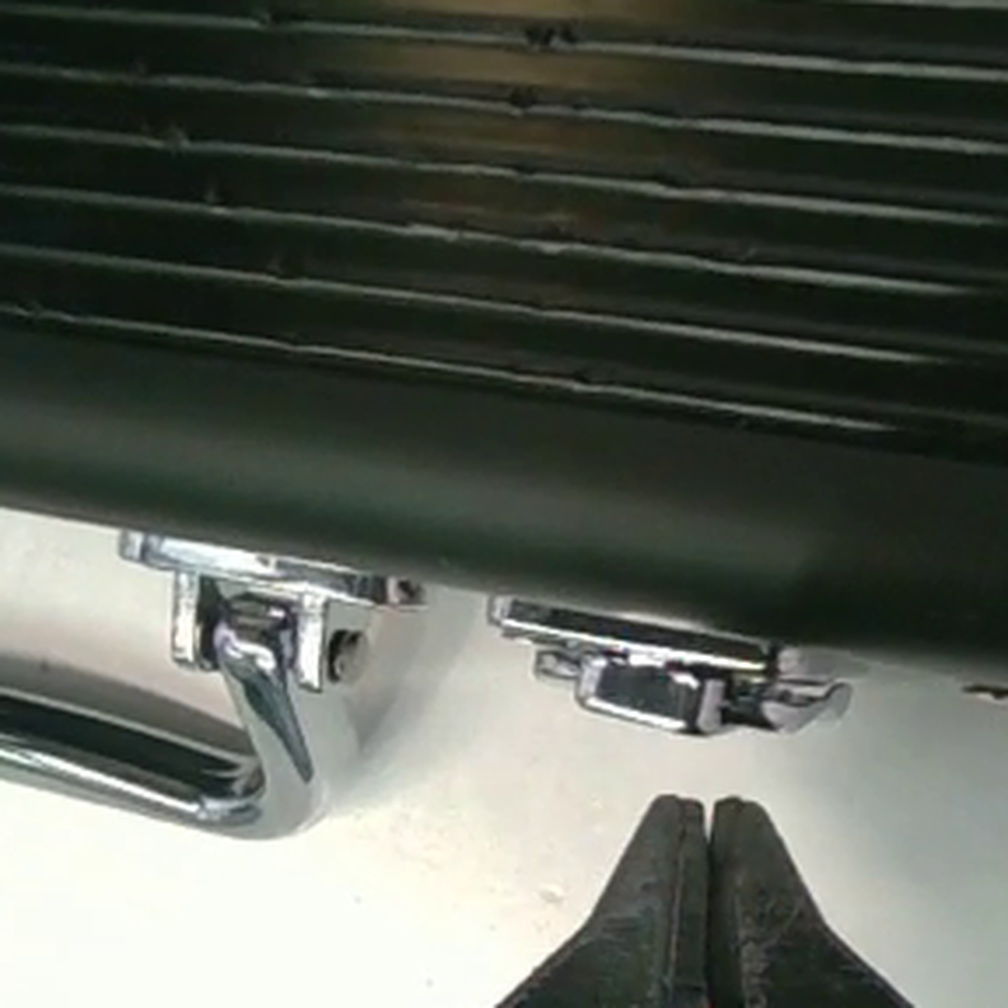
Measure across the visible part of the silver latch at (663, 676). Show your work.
True size ≈ 2.7 cm
Edges: (538, 655), (842, 708)
Apparent size = √((842 − 538)² + (708 − 655)²) = 309 px
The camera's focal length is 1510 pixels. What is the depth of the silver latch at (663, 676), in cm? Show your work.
Depth = focal length × true size ÷ apparent size = 1510 × 2.7 ÷ 309 = 13.2 cm
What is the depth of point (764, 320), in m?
0.11
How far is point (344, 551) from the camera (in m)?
0.12
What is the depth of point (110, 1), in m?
0.12
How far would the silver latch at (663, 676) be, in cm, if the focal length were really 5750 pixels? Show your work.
Depth = focal length × true size ÷ apparent size = 5750 × 2.7 ÷ 309 = 50.2 cm
